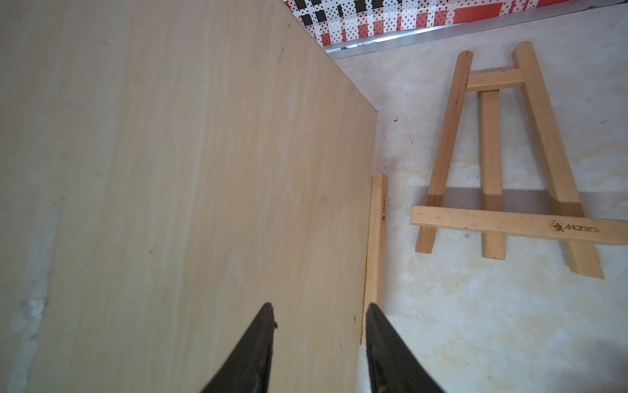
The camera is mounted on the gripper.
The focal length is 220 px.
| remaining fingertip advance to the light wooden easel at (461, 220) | 152 millimetres |
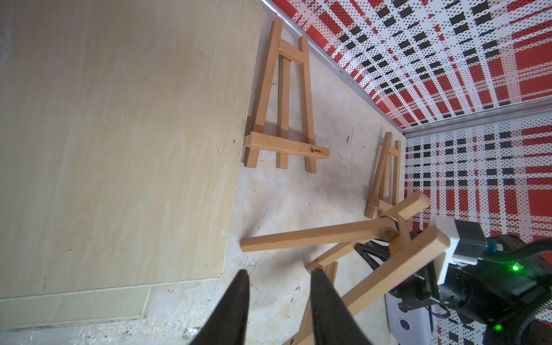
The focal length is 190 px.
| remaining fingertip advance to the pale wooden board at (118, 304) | 73 millimetres |
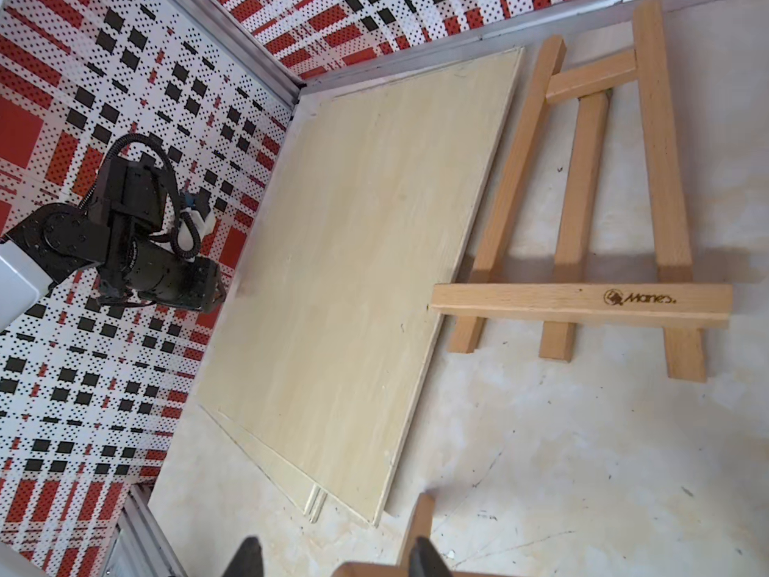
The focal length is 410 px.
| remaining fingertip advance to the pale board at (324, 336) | 387 millimetres |
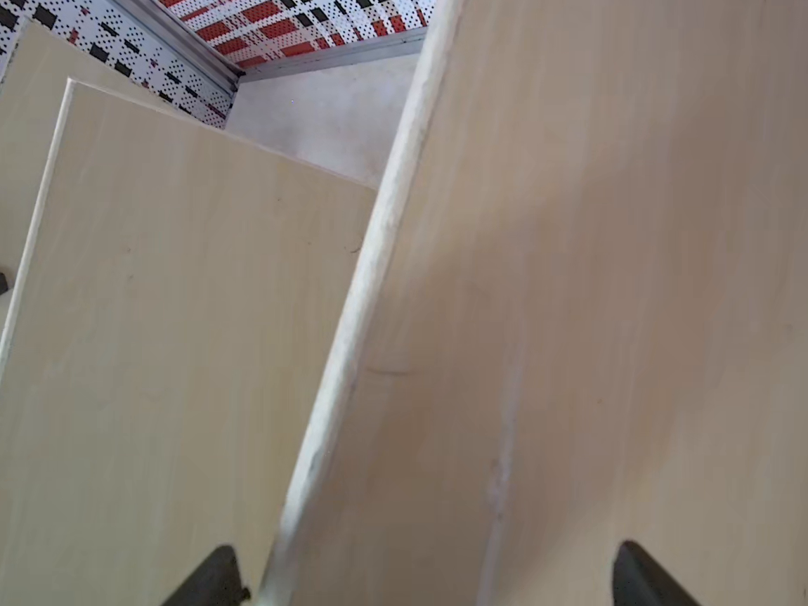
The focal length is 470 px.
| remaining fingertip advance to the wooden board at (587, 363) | 49 millimetres |
